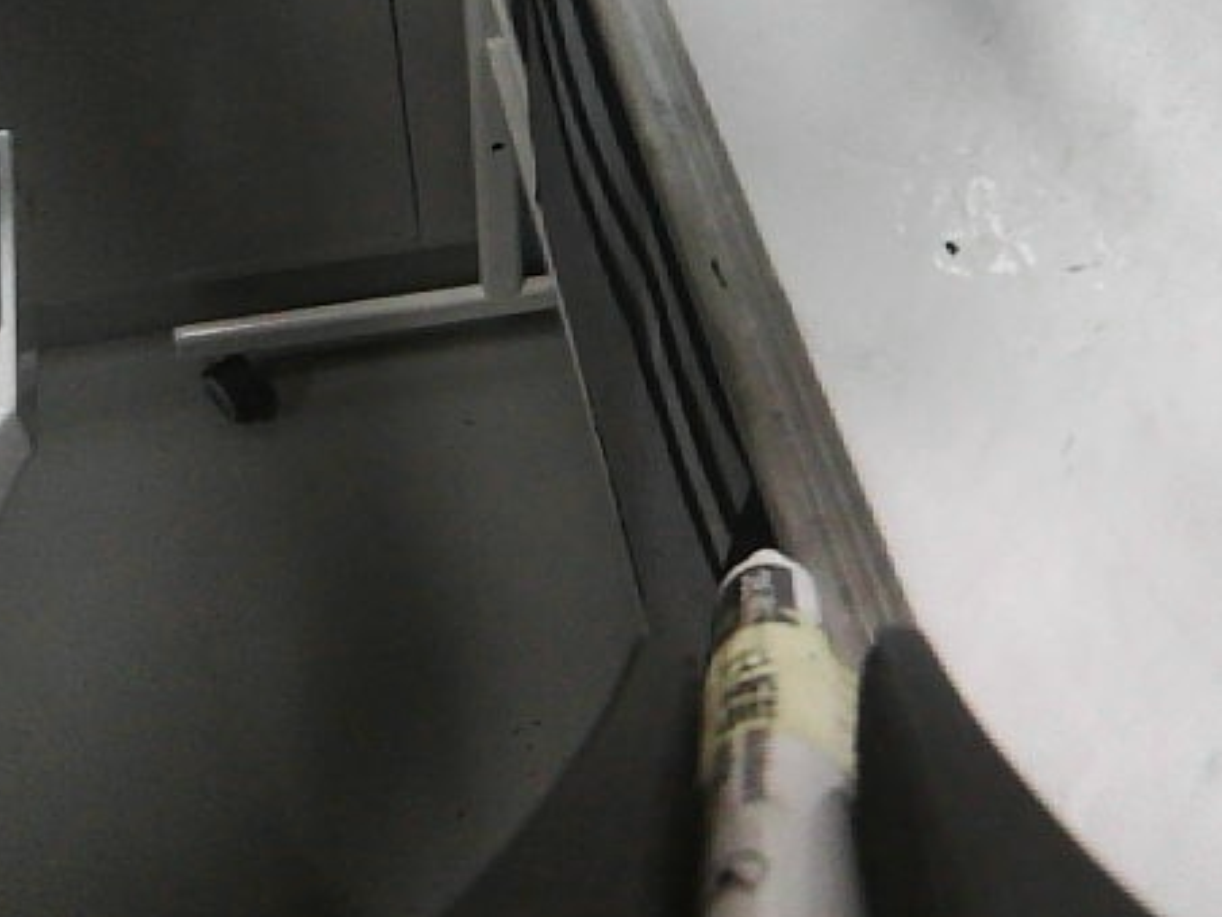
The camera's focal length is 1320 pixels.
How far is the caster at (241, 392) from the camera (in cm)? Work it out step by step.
Real size ≈ 7.6 cm
Edges: (212, 363), (268, 418)
Size in the image = sqrt((268 - 212)^2 + (418 - 363)^2) = 78 px
Distance from the camera = focal length * real size / size in the image = 1320 * 7.6 / 78 = 128.6 cm
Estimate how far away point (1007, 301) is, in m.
0.267
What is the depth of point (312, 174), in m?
1.223
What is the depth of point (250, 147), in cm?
117.5
